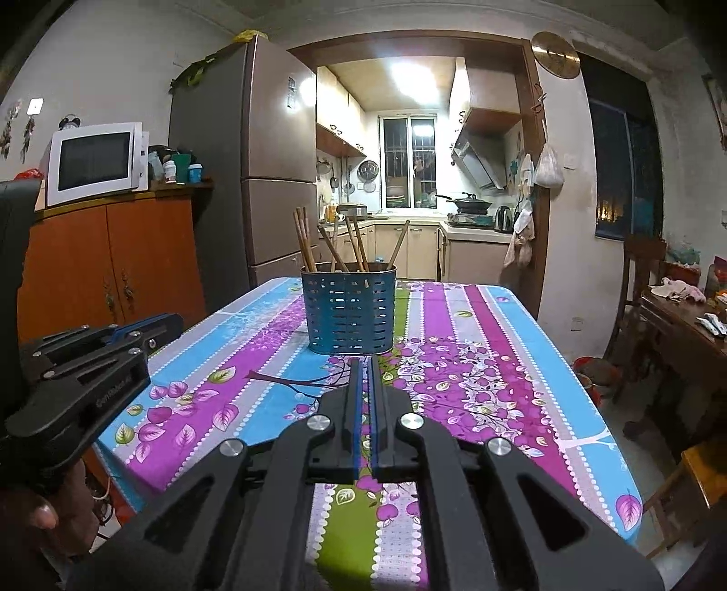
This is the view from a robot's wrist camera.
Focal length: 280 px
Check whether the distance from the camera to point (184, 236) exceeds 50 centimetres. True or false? True
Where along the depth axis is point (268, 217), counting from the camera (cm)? About 108.6 centimetres
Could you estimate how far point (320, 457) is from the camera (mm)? About 69 millimetres
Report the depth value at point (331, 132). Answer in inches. About 85.7 inches
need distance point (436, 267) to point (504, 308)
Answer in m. About 2.729 metres
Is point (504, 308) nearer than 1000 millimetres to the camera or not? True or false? True
